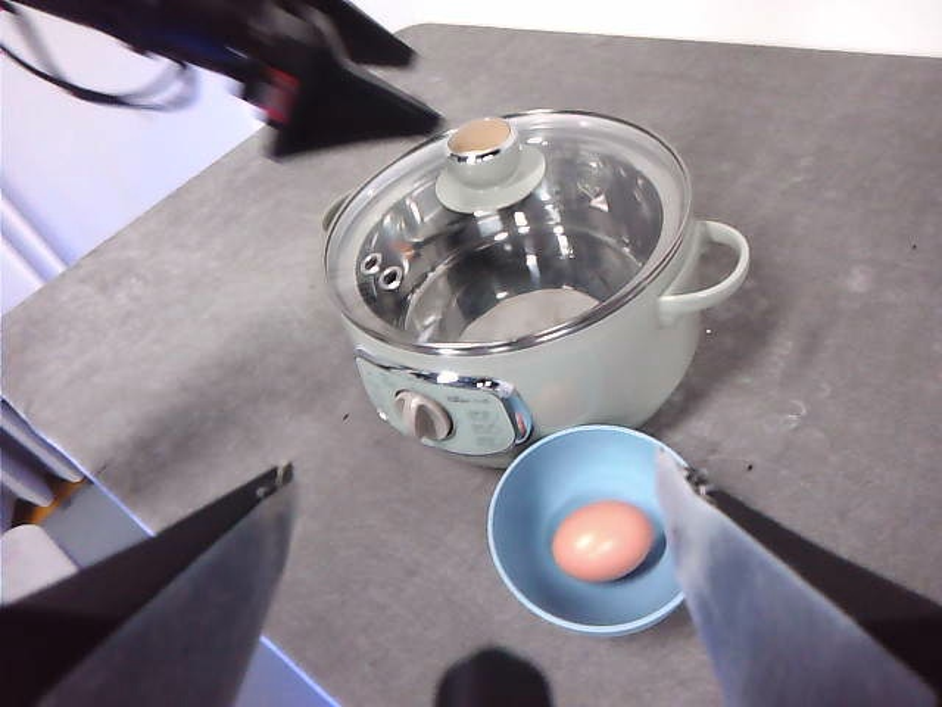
Prompt: how much to move the arm left or right and up or down so it lines up with the egg at (604, 538)
(Unit: centimetres) No need to be exact.
Response: For the TCP to aim directly at the egg at (604, 538), the required in-plane correction is 7 centimetres to the right and 16 centimetres down.

Prompt: how far forward must the claw go to be level with the lid at (518, 227)
(Unit: centimetres) No need to be exact.
Response: The approach-axis offset between the TCP and the lid at (518, 227) is 38 centimetres.

Prompt: Which direction, left or right, aligns the end effector with the lid at (518, 227)?
Response: With the gripper as reference, the lid at (518, 227) sits to the right.

Prompt: Along the gripper's pointing direction, would the egg at (604, 538) lie beyond a 8 centimetres advance? Return a boolean.
Response: True

